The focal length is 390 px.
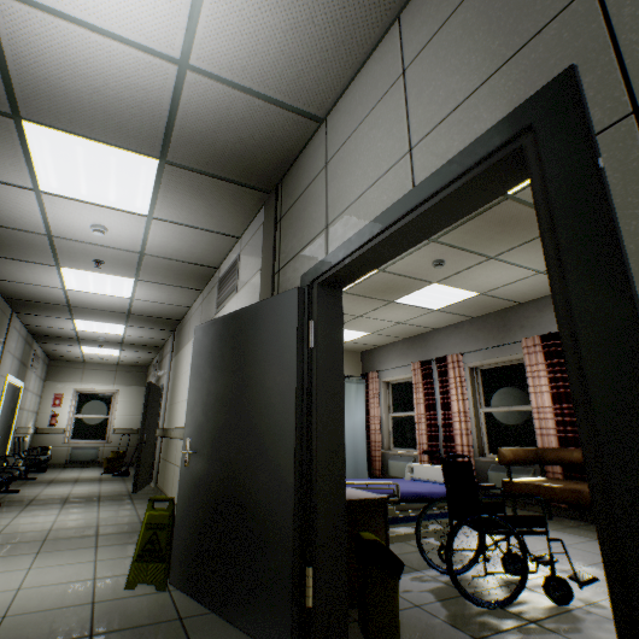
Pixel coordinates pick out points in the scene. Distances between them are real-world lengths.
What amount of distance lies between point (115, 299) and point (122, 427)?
811 cm

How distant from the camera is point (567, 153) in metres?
1.13

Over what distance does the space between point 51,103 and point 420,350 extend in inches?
307

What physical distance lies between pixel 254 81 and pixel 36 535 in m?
5.16

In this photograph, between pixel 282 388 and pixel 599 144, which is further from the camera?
pixel 282 388

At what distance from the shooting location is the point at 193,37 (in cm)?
217

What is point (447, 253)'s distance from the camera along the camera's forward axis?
16.0 feet

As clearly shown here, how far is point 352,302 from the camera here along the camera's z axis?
6.70 meters

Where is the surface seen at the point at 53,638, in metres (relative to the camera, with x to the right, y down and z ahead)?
(-1.52, 1.82, 2.21)

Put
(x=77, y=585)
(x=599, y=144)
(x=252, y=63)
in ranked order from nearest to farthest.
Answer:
1. (x=599, y=144)
2. (x=252, y=63)
3. (x=77, y=585)

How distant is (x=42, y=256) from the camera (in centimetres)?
492

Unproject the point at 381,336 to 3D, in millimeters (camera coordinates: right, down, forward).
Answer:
(1454, 399, 9156)

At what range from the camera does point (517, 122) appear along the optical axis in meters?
1.29

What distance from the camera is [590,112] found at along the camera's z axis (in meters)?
1.11

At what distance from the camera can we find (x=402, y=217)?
1.80m

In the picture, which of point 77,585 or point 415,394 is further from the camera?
point 415,394

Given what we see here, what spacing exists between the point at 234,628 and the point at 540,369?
5.55 m

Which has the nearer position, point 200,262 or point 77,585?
point 77,585

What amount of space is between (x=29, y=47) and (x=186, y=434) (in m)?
2.84

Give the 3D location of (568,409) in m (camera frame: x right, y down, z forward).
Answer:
(3.60, 1.29, 5.74)

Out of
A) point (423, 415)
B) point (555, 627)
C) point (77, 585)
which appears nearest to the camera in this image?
point (555, 627)

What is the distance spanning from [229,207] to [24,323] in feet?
23.0

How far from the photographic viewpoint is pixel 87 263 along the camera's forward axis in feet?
16.9
